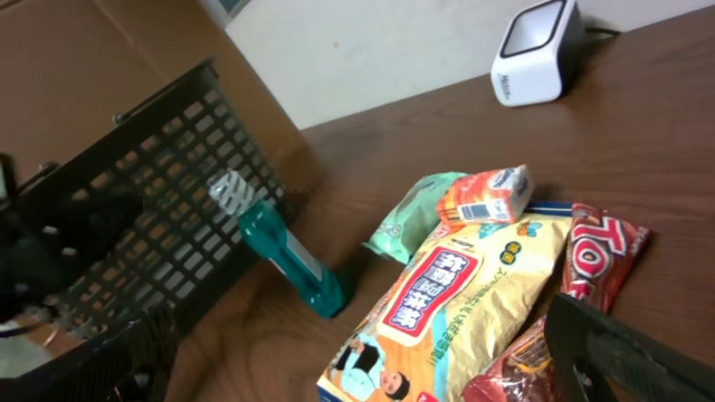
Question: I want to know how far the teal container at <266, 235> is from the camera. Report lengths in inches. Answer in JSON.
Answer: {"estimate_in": 12.8}

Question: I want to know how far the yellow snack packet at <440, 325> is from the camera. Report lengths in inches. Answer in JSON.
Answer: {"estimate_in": 9.5}

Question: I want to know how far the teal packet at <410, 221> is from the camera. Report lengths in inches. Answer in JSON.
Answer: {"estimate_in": 14.1}

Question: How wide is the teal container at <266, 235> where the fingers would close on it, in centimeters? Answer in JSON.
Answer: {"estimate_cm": 3.2}

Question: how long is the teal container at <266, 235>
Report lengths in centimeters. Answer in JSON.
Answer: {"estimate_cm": 17.7}

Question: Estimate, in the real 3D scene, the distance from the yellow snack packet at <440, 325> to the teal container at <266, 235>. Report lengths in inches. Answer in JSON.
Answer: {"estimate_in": 6.6}

